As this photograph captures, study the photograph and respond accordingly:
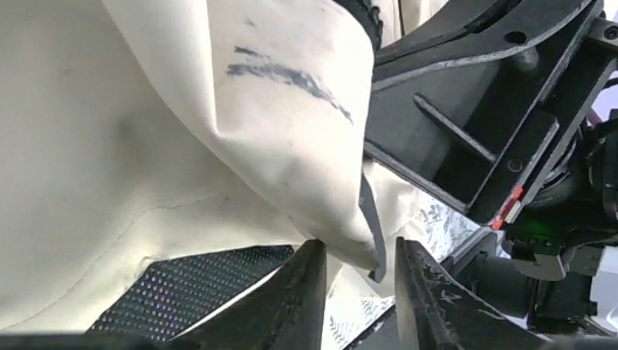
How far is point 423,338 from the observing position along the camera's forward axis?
76 mm

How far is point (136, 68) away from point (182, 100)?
0.060 m

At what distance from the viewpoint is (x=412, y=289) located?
9.8 cm

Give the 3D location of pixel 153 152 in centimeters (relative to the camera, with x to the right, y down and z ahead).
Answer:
(-4.8, -0.7, 16.7)

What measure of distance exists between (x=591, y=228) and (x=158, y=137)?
23.8cm

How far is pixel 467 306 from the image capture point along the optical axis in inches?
3.44

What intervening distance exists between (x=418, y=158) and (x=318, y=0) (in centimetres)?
7.4

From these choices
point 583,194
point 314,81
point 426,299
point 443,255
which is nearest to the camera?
point 426,299

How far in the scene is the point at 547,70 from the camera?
0.180 m

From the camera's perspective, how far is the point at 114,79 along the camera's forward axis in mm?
152

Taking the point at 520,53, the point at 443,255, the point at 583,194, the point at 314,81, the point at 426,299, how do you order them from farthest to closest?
the point at 443,255 → the point at 583,194 → the point at 520,53 → the point at 314,81 → the point at 426,299

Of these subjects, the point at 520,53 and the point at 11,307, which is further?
the point at 520,53

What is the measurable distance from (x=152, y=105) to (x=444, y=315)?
11.7cm

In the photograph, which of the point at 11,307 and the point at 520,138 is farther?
the point at 520,138

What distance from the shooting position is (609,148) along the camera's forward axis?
236mm

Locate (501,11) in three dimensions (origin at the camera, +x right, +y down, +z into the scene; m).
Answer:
(0.075, -0.064, 0.190)

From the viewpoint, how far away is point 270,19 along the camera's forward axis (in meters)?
0.114

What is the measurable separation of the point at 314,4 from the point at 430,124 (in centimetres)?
7.0

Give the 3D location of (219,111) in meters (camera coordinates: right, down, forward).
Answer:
(-0.018, -0.013, 0.107)

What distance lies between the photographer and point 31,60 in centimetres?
13.3

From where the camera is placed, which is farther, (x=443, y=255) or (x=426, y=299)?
(x=443, y=255)

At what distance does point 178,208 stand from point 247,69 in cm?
8.3

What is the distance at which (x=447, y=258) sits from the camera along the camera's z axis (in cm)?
48.1
